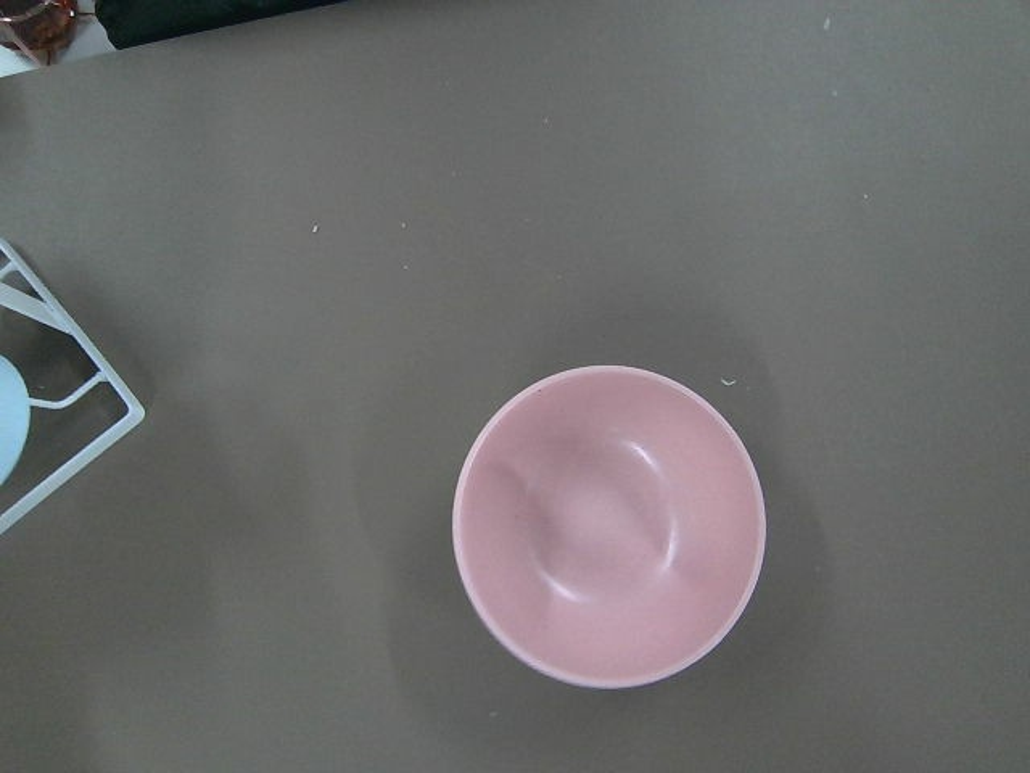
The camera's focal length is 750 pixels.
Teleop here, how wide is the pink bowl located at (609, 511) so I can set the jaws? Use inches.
5.1 in
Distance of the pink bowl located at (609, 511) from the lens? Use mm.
344 mm
